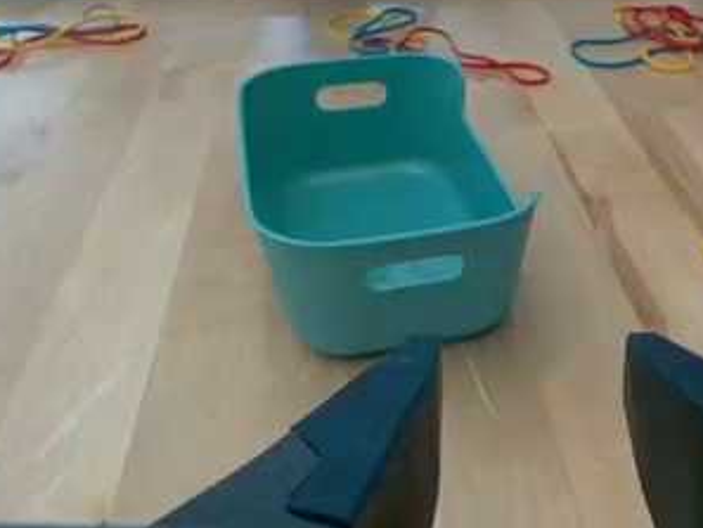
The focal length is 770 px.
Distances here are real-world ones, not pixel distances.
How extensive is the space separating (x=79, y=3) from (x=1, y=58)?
11.3 centimetres

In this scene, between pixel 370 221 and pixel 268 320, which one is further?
pixel 370 221

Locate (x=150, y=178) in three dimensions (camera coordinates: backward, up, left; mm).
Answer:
(-411, 44, 101)

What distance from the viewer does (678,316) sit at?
0.956 ft

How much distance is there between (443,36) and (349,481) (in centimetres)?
52.8

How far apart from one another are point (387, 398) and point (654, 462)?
37 millimetres

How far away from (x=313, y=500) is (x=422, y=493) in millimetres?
27

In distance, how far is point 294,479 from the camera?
0.218ft

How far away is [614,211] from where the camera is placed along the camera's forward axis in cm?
35.5

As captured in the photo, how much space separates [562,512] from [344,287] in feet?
0.326

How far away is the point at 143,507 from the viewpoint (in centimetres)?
24.6

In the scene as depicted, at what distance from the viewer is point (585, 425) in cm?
25.3

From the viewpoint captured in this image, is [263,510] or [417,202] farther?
[417,202]

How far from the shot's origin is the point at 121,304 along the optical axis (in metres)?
0.328

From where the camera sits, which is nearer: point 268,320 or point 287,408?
point 287,408

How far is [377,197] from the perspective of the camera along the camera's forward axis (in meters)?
0.374

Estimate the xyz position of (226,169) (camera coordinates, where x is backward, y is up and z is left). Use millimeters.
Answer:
(-415, 50, 64)

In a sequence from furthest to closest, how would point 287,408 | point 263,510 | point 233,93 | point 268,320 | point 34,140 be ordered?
point 233,93 → point 34,140 → point 268,320 → point 287,408 → point 263,510

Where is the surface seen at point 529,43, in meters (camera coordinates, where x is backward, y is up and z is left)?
(-0.535, 0.158, -0.128)

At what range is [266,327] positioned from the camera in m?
0.309

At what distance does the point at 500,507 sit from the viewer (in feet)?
0.756

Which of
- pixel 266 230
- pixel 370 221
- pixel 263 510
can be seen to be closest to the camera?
pixel 263 510

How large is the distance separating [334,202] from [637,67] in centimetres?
25.5
